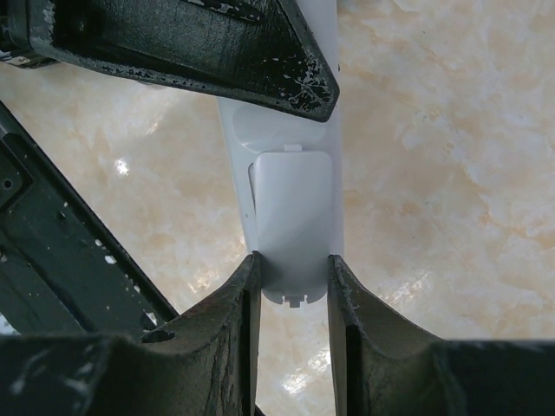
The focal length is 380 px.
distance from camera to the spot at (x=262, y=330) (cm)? I'd say 32.1cm.
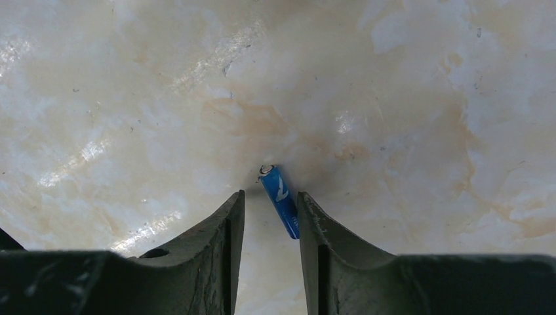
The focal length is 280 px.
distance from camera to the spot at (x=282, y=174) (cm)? I'd say 14.8cm.
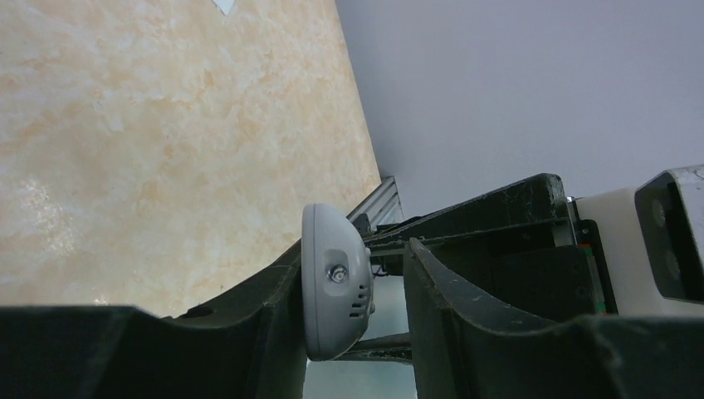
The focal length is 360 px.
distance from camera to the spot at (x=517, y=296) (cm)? I'd say 17.3cm.
